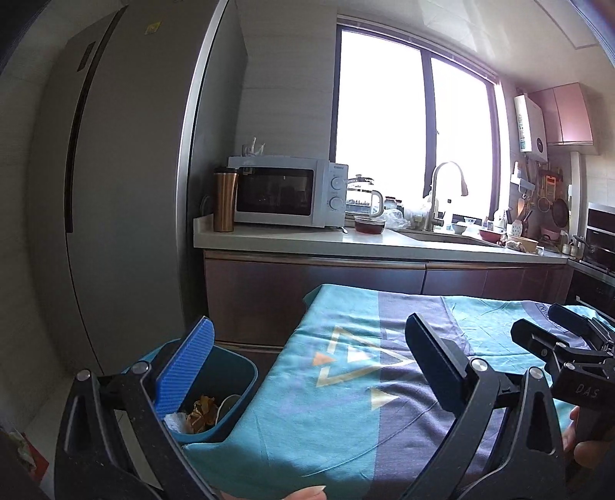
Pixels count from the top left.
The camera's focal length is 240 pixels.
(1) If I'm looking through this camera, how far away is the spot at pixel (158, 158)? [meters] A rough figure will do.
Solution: about 0.50 meters
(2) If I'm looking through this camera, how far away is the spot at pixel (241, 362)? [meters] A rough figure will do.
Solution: about 0.34 meters
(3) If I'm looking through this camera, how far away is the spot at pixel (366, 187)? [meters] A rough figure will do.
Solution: about 1.09 meters
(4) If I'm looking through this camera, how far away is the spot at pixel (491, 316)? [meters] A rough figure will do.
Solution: about 0.40 meters
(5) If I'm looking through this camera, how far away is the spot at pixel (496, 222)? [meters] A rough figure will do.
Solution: about 1.39 meters
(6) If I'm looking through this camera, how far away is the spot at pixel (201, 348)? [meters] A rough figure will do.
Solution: about 0.09 meters
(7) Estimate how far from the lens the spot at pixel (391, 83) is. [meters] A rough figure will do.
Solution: about 1.21 meters
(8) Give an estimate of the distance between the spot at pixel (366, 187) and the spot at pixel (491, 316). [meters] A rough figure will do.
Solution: about 0.84 meters
